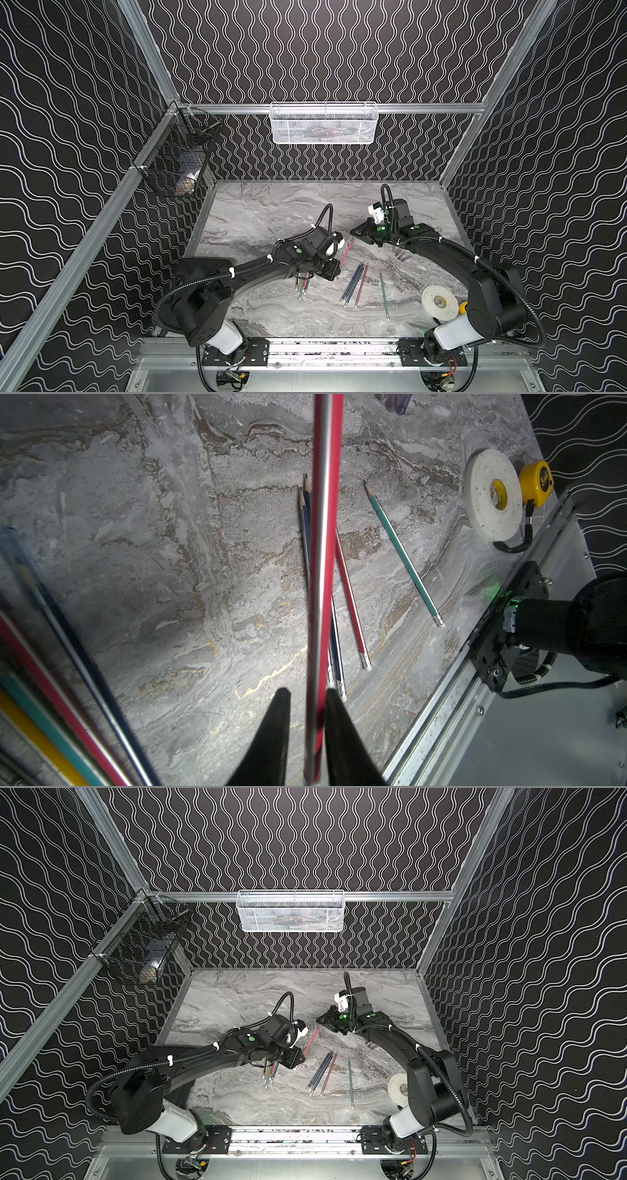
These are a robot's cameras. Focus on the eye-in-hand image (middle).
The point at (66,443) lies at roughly 14.0 cm from the camera.
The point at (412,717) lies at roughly 24.6 cm from the camera.
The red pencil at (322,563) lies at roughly 6.8 cm from the camera.
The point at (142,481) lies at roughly 15.5 cm from the camera.
